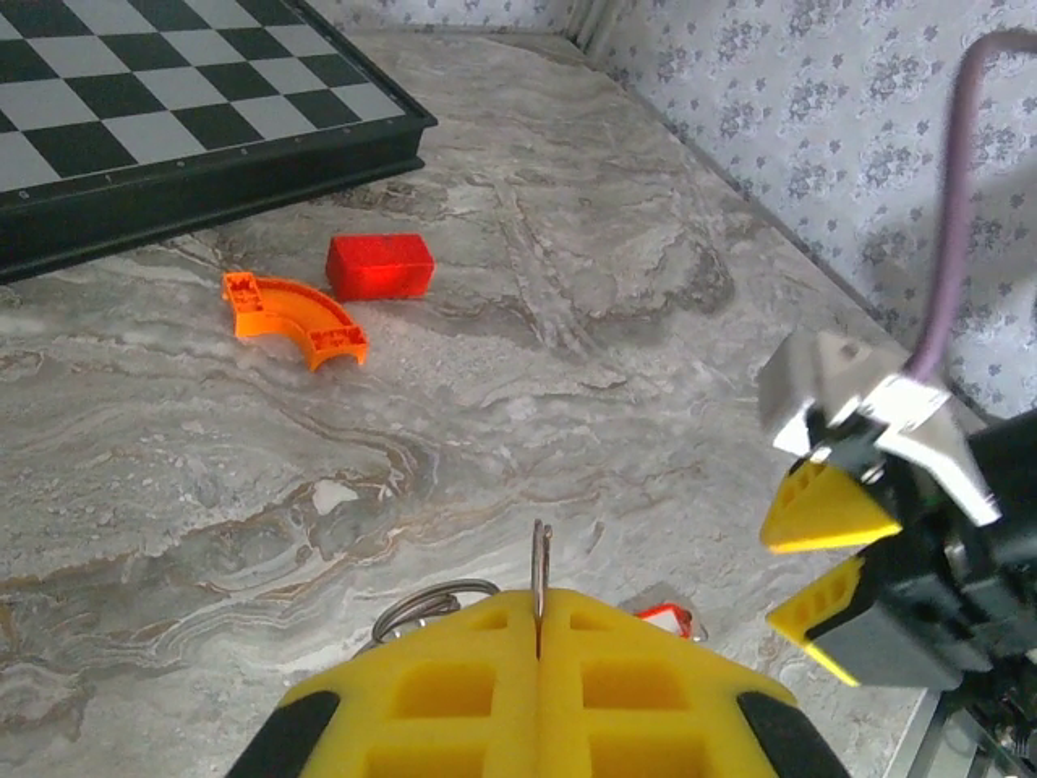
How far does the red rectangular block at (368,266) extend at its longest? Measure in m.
0.066
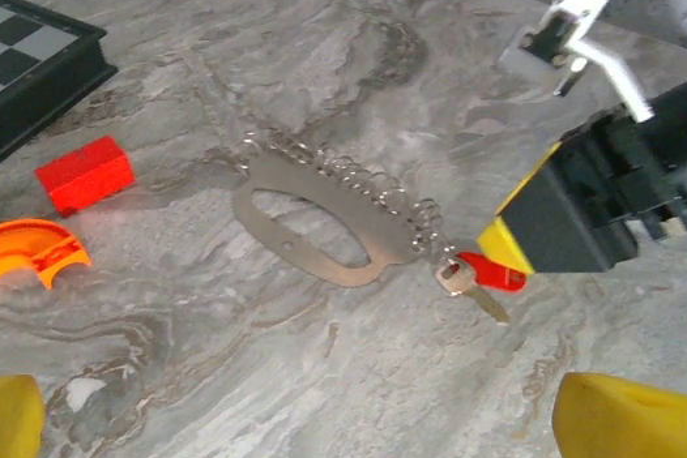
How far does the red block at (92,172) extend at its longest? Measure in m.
0.059
